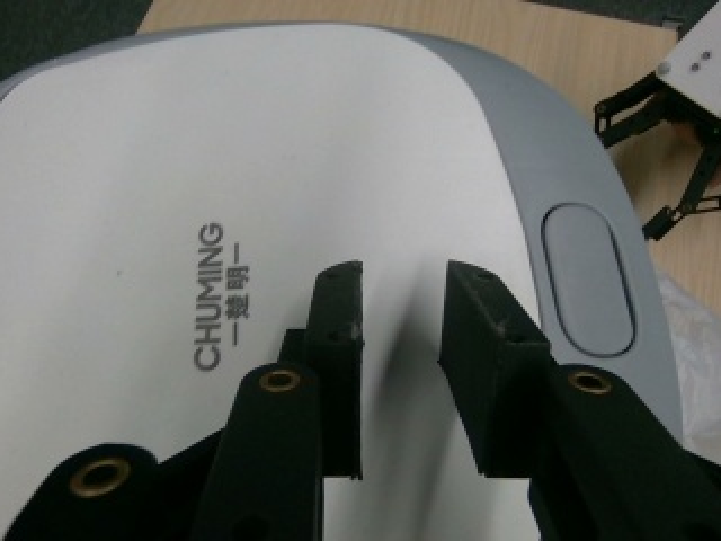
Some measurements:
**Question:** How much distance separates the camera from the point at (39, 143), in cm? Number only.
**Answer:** 13.2

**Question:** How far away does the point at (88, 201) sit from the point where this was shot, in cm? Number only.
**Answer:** 11.8

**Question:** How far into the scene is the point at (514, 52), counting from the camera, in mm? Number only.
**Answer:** 456

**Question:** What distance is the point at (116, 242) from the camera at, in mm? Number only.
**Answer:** 111

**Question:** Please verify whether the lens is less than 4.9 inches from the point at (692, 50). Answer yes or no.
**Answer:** no

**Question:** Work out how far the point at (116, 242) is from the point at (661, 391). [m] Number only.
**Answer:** 0.134

